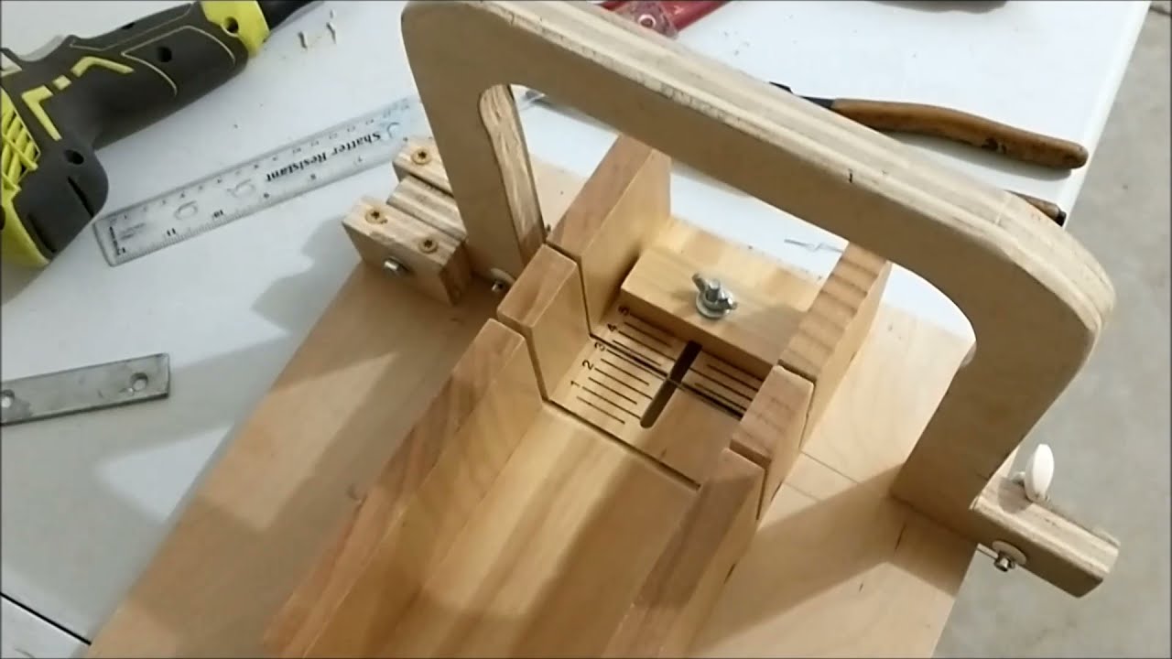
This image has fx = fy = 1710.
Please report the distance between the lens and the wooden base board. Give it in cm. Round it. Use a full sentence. From where the picture was taken, the wooden base board is about 91 cm away.
